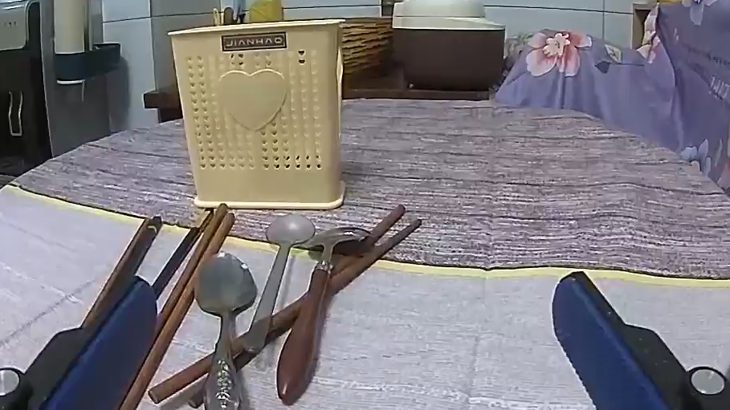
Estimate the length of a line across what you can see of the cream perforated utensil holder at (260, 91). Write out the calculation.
Real size ≈ 13.2 cm
Opposite edges: (184, 117), (339, 113)
Size in the image = sqrt((339 - 184)^2 + (117 - 113)^2) = 155 px
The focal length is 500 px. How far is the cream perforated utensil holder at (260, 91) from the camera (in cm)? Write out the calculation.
Depth = focal length * real size / size in the image = 500 * 13.2 / 155 = 42.6 cm
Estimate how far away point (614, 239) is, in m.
0.317
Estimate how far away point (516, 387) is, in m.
0.194
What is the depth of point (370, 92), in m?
1.018
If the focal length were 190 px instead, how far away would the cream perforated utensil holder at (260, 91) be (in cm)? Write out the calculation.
Depth = focal length * real size / size in the image = 190 * 13.2 / 155 = 16.2 cm
